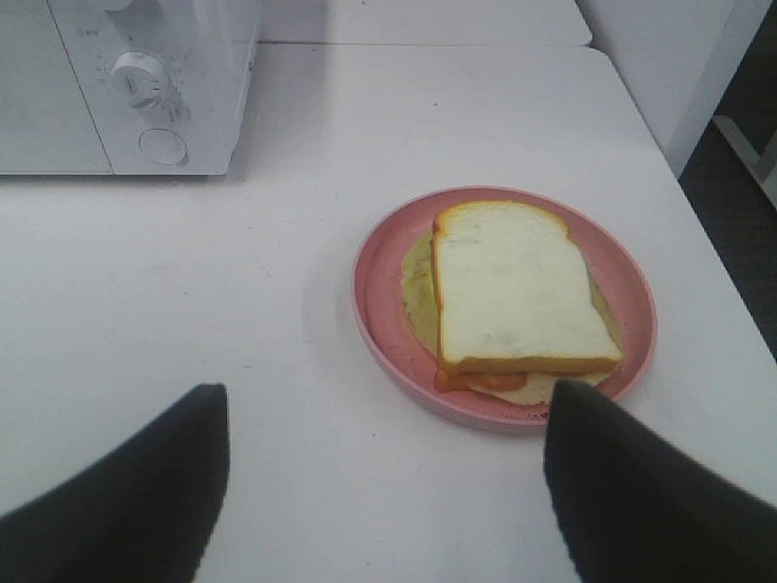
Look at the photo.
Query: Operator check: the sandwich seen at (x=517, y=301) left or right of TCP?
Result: right
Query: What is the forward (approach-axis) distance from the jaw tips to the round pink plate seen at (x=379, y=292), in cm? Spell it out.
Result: thirty-one centimetres
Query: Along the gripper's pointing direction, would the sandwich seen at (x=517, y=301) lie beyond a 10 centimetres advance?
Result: yes
